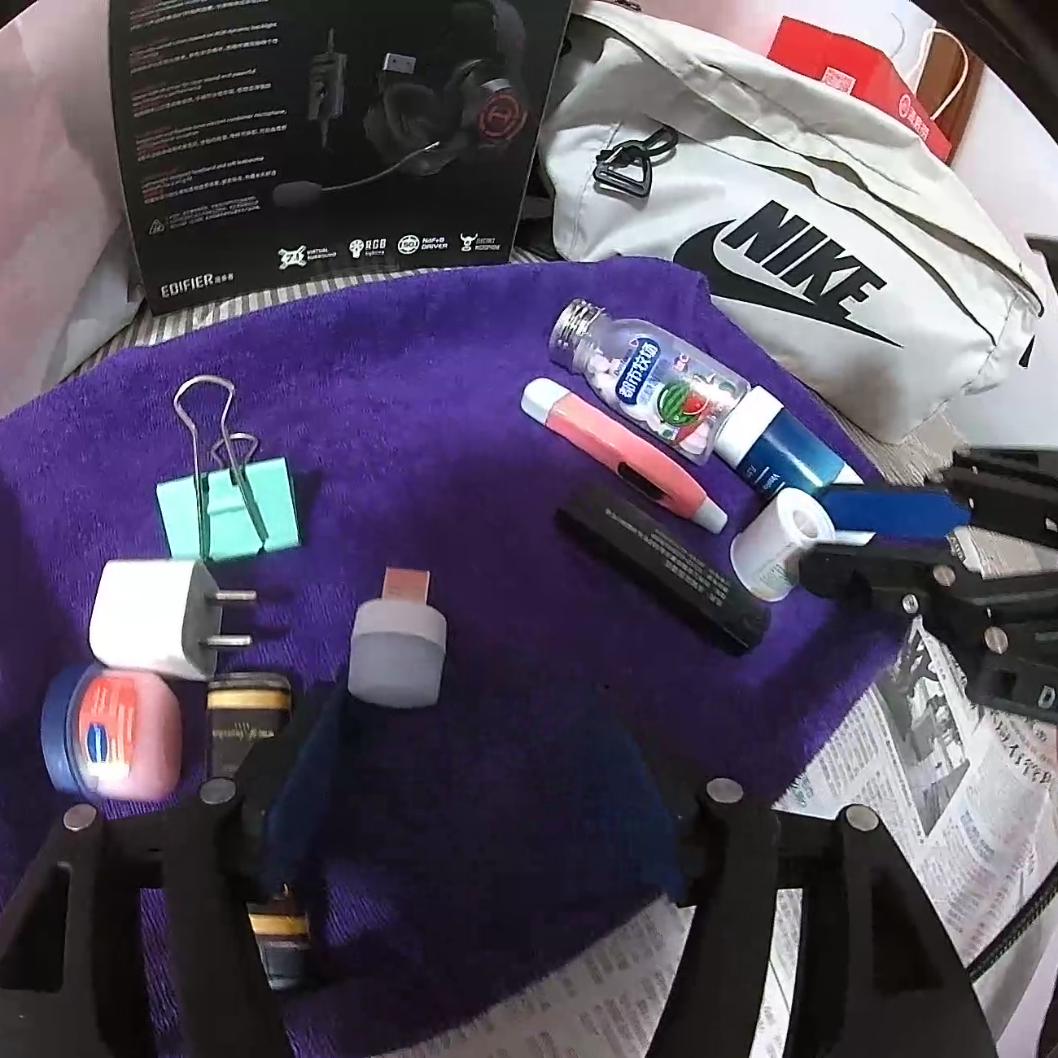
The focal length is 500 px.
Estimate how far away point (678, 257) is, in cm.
22.2
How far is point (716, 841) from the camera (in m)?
0.06
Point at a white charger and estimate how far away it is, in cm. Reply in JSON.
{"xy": [152, 620], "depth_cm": 10.0}
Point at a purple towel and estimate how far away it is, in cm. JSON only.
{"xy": [478, 391], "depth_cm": 18.8}
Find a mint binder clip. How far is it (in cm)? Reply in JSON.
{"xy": [231, 512], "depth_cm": 13.2}
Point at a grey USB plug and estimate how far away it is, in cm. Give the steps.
Pixel: (396, 646)
Edge pixels: (351, 635), (446, 642)
Size in the image = sqrt((446 - 351)^2 + (642 - 635)^2) = 95 px
Real size ≈ 2.3 cm
Distance = focal length * real size / size in the image = 500 * 2.3 / 95 = 12.1 cm
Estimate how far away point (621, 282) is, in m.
0.21
